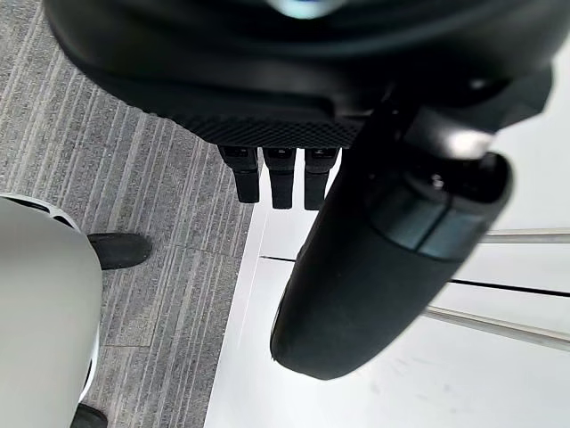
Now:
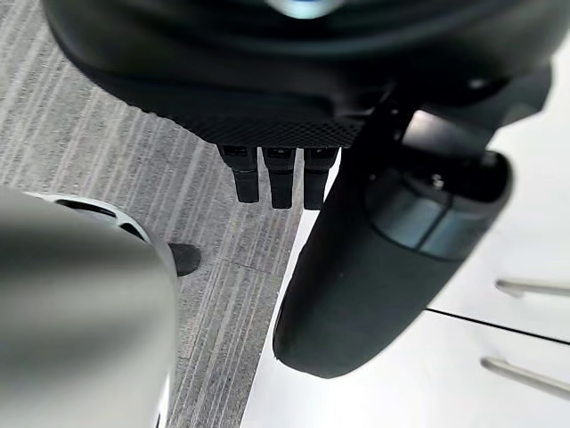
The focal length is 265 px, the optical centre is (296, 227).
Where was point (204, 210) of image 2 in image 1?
[151, 196]
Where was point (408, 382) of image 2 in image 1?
hidden
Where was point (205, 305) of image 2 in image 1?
[161, 292]
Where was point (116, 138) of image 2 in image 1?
[43, 122]
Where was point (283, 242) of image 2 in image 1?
[239, 224]
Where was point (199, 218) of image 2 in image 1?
[147, 204]
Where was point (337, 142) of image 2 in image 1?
on the gripper
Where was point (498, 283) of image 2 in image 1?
hidden
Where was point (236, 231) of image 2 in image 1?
[188, 215]
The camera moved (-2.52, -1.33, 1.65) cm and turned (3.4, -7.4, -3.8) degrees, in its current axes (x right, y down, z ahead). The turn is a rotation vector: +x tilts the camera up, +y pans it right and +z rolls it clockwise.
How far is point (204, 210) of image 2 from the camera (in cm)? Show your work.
Same point in image 1: (151, 196)
Lens distortion: small
With the camera's turn undone = (151, 196) rotated by (-3.4, 7.4, 3.8) degrees = (195, 205)
Shift in x = 195 - 204 = -9 px, too small to triangulate
Estimated depth ≈ 59.5 cm
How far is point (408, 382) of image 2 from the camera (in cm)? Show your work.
Same point in image 1: hidden, so can't triangulate
Estimated depth ≈ 27.7 cm
